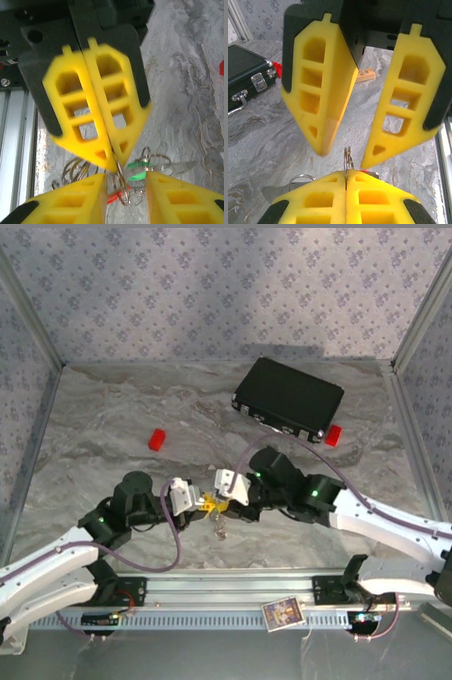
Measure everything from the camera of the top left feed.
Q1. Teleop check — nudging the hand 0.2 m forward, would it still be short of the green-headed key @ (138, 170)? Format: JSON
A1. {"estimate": false}

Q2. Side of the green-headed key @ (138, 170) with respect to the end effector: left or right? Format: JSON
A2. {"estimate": "right"}

